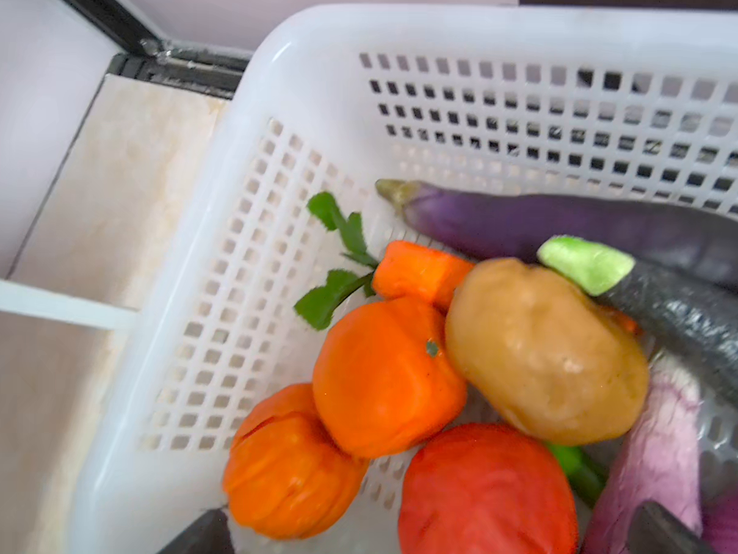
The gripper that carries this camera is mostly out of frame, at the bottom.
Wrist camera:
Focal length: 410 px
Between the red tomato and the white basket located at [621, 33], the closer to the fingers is the red tomato.
